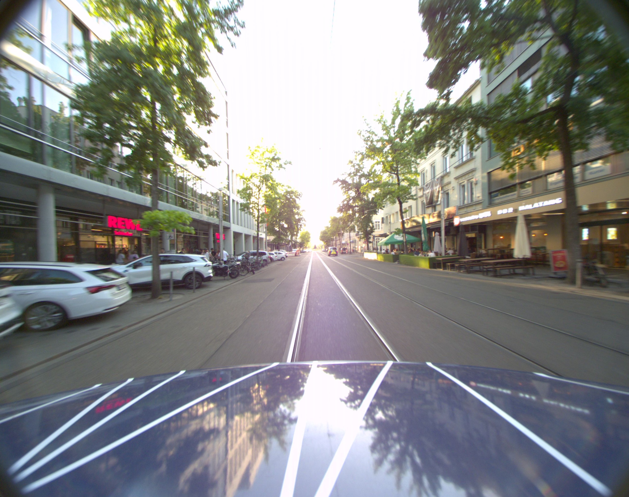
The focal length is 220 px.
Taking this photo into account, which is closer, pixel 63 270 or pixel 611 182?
pixel 63 270

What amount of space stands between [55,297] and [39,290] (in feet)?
1.07

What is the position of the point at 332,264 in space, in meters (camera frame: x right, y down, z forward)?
(1.62, 1.39, 22.02)

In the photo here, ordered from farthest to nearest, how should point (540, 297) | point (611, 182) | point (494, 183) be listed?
point (494, 183) > point (611, 182) > point (540, 297)

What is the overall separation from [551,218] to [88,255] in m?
26.3

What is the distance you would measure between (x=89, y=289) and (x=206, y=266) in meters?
4.98

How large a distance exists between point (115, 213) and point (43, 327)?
1049 cm

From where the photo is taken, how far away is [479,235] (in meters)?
17.6

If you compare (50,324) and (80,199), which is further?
(80,199)

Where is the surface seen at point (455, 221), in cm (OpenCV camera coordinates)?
(1081, -227, 1705)

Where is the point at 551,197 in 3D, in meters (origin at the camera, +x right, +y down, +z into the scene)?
(10.84, -2.47, 10.14)

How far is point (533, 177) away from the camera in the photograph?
43.8 feet

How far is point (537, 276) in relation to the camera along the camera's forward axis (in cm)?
1062

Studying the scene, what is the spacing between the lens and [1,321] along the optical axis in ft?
12.4

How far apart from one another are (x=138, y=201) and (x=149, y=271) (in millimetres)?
5157

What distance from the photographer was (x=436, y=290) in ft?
27.7

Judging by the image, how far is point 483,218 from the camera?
14279mm

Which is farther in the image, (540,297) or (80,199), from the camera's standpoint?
(80,199)

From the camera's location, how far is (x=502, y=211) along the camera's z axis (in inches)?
506

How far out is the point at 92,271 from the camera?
18.6 ft

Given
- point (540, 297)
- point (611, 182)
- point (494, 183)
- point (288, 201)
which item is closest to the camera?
point (540, 297)

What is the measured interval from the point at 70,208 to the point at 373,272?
1677 centimetres

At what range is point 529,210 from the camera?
444 inches
